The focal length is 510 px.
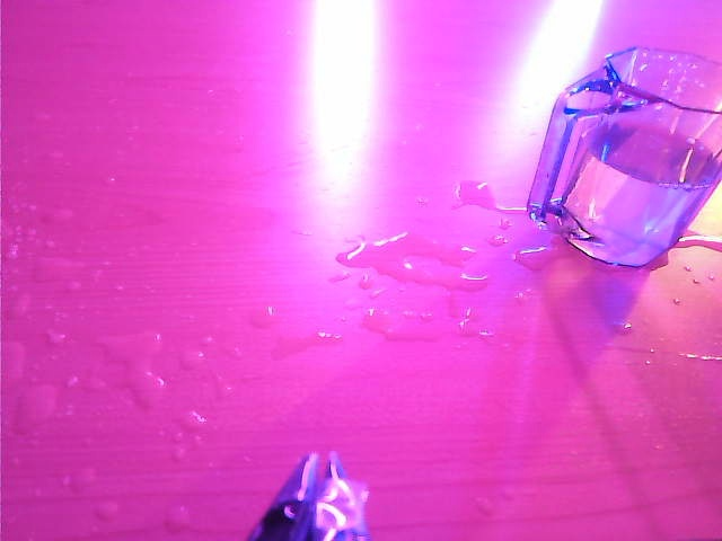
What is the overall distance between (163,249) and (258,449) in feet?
0.456

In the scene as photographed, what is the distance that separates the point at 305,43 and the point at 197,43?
10.7 cm

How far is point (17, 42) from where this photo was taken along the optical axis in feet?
1.608

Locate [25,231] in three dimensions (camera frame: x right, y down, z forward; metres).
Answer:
(-0.198, -0.023, 0.295)

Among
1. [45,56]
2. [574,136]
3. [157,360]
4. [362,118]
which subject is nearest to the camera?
[157,360]

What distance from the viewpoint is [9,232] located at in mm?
294

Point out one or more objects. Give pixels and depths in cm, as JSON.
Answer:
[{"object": "mug", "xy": [631, 158], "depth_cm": 26.0}]

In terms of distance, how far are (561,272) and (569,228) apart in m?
0.030

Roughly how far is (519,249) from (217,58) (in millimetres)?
354

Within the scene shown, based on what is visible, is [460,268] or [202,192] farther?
[202,192]

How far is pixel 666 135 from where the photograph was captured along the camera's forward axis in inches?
9.68

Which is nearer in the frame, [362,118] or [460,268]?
[460,268]

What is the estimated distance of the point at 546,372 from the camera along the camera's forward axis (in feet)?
0.817

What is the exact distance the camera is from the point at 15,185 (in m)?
0.326

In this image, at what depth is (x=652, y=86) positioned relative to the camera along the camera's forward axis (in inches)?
11.32

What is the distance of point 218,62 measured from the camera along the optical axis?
0.486 m

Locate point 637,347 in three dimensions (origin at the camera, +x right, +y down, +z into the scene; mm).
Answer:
(137, 39, 265)

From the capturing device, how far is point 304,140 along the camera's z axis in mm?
393
